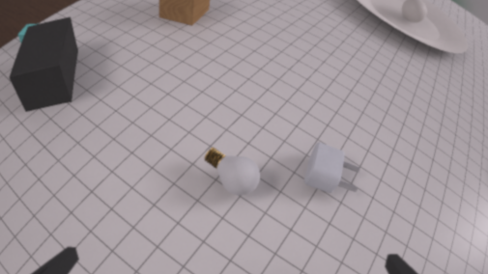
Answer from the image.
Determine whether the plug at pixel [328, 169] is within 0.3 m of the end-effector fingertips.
Yes.
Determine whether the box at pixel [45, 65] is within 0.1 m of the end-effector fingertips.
No.
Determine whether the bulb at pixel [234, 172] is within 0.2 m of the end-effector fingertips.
Yes.
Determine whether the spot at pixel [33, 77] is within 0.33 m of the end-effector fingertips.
Yes.
